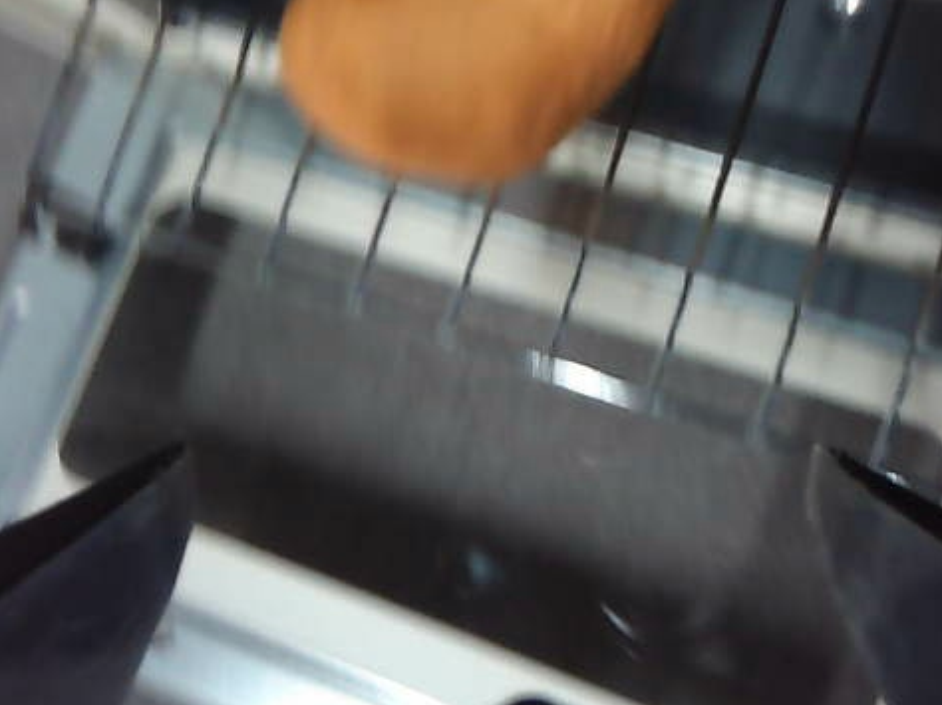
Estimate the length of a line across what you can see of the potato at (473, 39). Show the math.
True size: about 6.0 cm
Edges: (290, 0), (632, 73)
Size in the image = sqrt((632 - 290)^2 + (73 - 0)^2) = 350 px
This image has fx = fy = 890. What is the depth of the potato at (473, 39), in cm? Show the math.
Depth = focal length * true size / size in the image = 890 * 6.0 / 350 = 15.3 cm
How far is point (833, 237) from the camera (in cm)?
22.5
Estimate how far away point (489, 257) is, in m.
0.278
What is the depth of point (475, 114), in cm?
14.8
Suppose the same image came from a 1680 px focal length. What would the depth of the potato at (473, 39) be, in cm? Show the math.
Depth = focal length * true size / size in the image = 1680 * 6.0 / 350 = 28.8 cm
